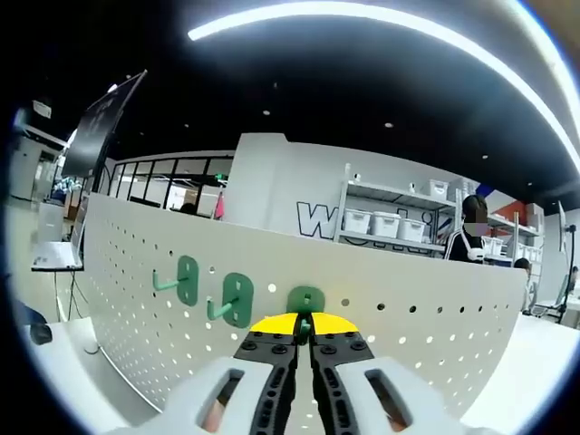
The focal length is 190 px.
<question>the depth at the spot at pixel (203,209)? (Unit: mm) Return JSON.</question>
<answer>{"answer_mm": 3431}</answer>
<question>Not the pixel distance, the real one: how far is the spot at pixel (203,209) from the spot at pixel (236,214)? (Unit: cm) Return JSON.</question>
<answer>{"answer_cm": 128.5}</answer>
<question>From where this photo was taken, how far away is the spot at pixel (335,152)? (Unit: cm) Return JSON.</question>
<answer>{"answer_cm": 270.7}</answer>
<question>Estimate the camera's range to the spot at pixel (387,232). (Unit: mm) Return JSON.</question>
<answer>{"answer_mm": 1940}</answer>
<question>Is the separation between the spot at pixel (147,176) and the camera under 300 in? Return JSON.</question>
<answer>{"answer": true}</answer>
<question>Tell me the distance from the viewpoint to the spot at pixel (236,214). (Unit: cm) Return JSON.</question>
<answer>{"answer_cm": 262.9}</answer>
